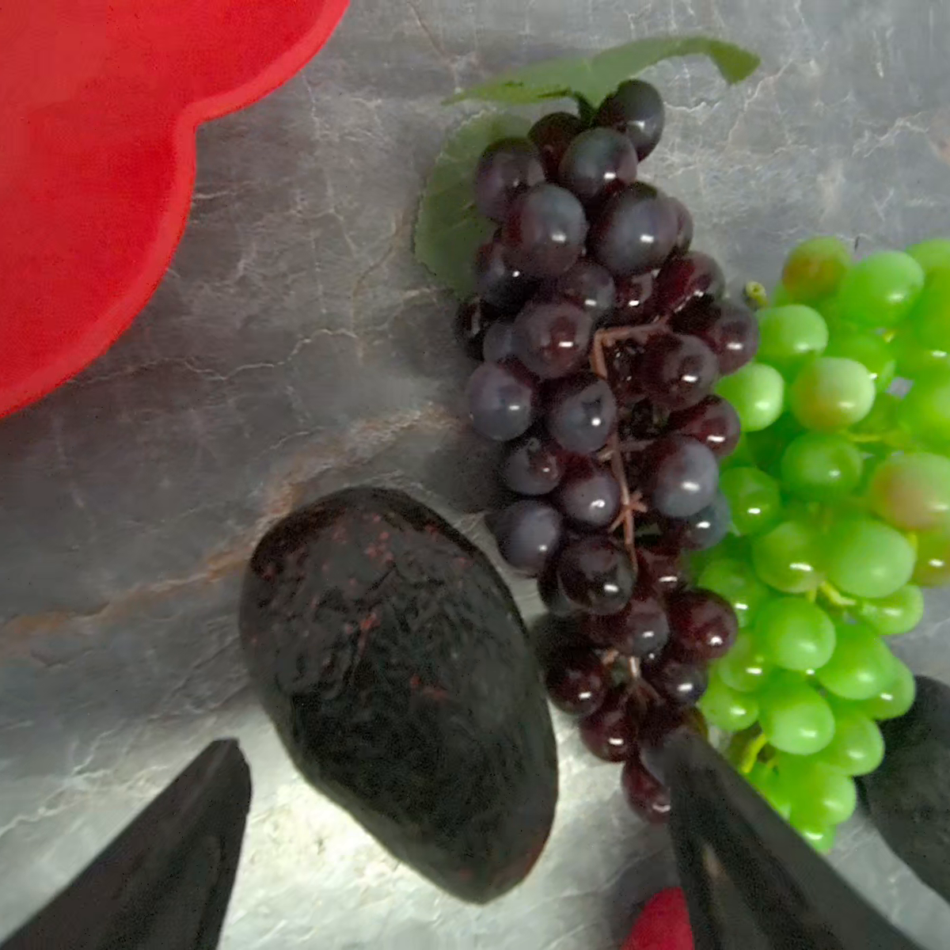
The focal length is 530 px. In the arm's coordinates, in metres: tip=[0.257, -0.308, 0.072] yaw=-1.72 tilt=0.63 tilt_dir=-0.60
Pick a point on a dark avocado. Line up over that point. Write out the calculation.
Dark avocado: at (398, 691)
Where the gripper would land: (437, 776)
Gap right in the picture ≈ -0.007 m
Gap up in the picture ≈ 0.014 m
Picture right, in the arm's axes = (cos(yaw), sin(yaw)) = (cos(-1.72), sin(-1.72)) = (-0.149, -0.989)
Picture up, in the arm's axes = (-sin(yaw), cos(yaw)) = (0.989, -0.149)
Move = gap right × picture right + gap up × picture up = -0.007 × (-0.149, -0.989) + 0.014 × (0.989, -0.149) = (0.015, 0.005) m
New position = tip + move = (0.257, -0.308) + (0.015, 0.005) = (0.272, -0.303) m
Distance to move = √(0.015² + 0.005²) = 0.016 m
Lined up already (within 0.02 m)? 0.016 < 0.02, so yes
